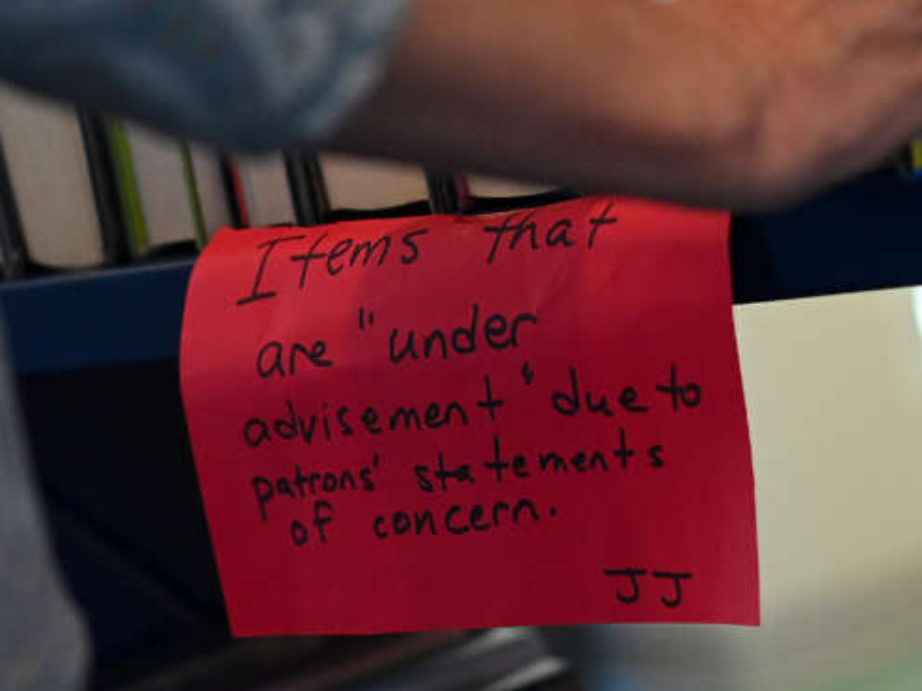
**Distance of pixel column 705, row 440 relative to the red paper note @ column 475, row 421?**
It comes to 10.1 centimeters.

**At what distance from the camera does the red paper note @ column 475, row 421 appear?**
It's roughly 116.2 centimeters from the lens.

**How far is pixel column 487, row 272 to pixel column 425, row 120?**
I get 32.7 centimeters.

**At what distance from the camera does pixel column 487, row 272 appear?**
Somewhere near 116.5 centimeters.

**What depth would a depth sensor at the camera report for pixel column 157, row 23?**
Roughly 77.9 centimeters.

